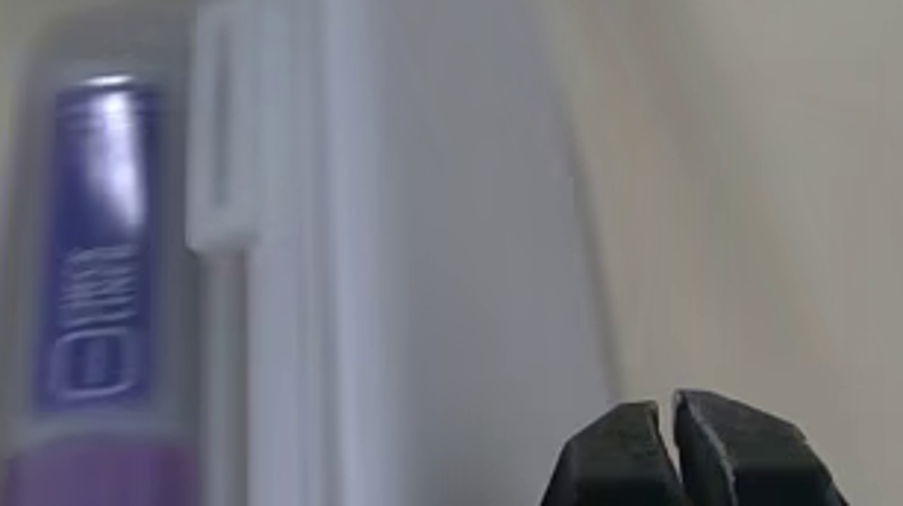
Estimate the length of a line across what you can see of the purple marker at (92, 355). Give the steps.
Physical size ~ 2.8 cm
Edge pixels: (25, 355), (195, 355)
Size in pixels = 195 - 25 = 170 px
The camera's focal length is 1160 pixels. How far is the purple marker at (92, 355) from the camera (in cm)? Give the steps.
Depth = focal length * physical size / size in pixels = 1160 * 2.8 / 170 = 19.1 cm
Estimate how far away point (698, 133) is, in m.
0.236
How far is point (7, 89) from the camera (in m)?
0.224
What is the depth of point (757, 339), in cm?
21.2
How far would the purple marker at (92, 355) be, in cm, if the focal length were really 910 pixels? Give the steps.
Depth = focal length * physical size / size in pixels = 910 * 2.8 / 170 = 15.0 cm
